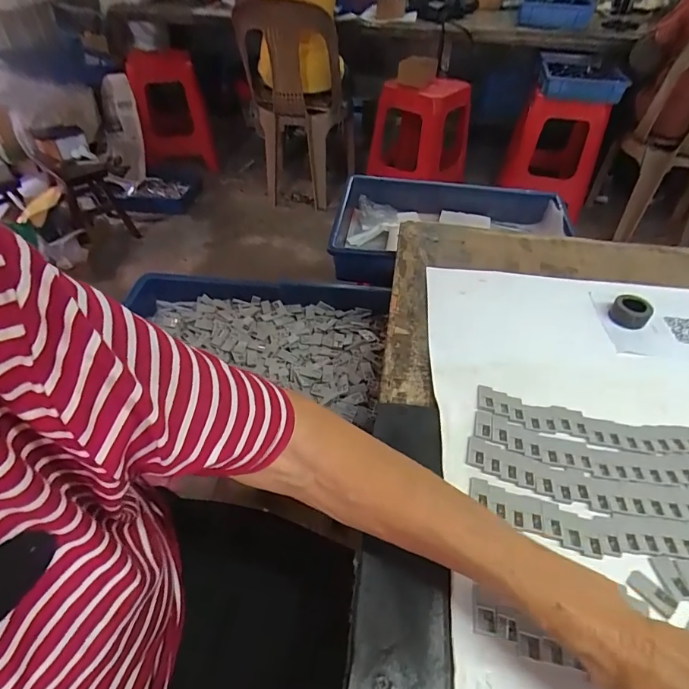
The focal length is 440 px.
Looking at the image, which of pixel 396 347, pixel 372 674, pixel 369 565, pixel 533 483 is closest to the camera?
pixel 372 674

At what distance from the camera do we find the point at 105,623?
239 mm

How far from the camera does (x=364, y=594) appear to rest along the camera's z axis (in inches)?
11.01

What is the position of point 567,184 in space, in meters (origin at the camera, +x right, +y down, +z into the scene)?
(1.084, -0.777, 2.139)

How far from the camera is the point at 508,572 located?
23.3 centimetres

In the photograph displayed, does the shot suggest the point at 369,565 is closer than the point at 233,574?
Yes

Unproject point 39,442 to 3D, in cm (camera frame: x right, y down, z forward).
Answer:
(-14.0, 4.5, 20.2)

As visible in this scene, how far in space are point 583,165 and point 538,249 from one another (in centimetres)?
183.4

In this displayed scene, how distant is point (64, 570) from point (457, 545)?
8.03 inches

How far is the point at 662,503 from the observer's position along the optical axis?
336 millimetres

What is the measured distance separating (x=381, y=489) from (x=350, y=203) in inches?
33.54

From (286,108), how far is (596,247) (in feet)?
7.408

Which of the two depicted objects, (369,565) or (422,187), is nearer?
(369,565)

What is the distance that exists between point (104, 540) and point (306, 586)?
31.2 cm

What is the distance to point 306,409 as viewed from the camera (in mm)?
285

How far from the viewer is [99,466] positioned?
0.205 meters

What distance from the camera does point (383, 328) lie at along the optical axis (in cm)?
68.3

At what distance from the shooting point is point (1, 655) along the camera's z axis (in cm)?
19.8

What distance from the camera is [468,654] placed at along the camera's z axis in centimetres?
26.4

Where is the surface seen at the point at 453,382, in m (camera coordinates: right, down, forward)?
(0.105, 0.036, 0.424)

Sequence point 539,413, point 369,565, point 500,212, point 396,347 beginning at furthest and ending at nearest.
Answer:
1. point 500,212
2. point 396,347
3. point 539,413
4. point 369,565

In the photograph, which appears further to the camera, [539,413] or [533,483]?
[539,413]

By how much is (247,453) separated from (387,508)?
3.46 inches
